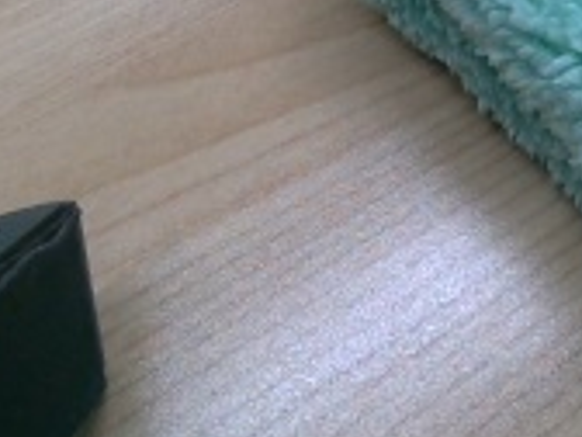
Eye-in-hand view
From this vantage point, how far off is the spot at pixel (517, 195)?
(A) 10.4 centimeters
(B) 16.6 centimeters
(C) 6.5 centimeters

(A)

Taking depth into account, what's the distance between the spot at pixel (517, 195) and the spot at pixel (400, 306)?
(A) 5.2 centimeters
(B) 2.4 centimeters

(B)

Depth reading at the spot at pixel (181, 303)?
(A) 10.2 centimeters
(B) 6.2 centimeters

(A)

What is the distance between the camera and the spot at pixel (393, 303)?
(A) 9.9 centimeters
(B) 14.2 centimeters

(A)

